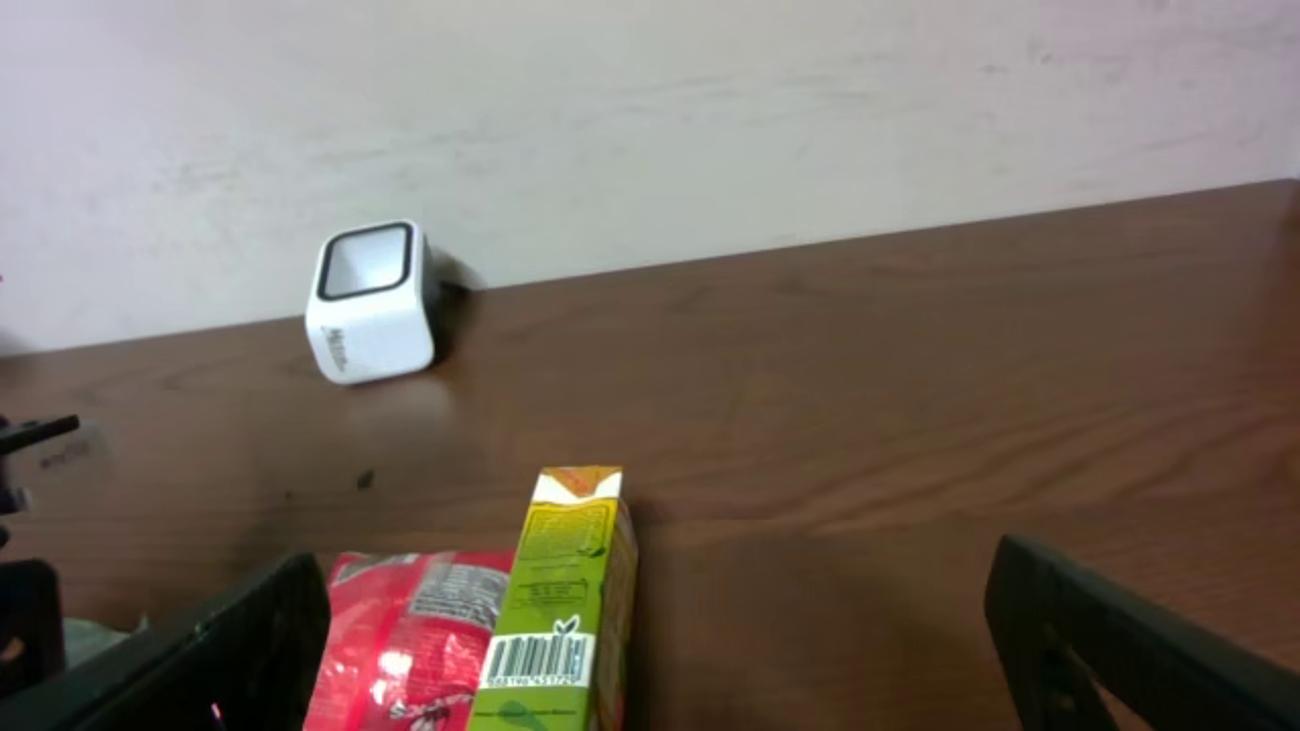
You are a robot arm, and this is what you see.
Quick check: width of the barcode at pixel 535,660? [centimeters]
1.6 cm.
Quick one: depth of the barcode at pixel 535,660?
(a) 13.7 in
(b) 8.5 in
b
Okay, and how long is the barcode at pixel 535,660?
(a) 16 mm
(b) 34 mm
b
